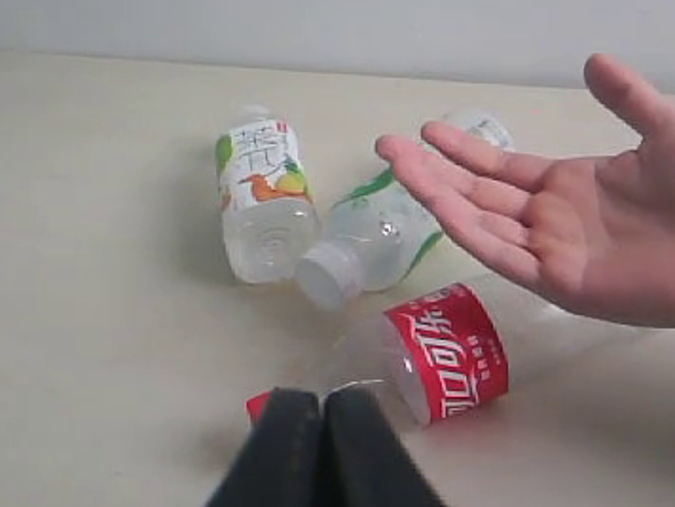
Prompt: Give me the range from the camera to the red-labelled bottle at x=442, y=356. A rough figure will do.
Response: about 472 mm

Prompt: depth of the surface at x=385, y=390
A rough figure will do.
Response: about 488 mm

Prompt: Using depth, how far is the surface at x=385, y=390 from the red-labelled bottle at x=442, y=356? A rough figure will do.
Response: about 38 mm

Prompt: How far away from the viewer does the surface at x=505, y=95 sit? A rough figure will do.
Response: about 752 mm

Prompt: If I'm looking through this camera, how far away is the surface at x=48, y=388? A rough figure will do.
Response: about 587 mm

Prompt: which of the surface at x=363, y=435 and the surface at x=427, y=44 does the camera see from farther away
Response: the surface at x=427, y=44

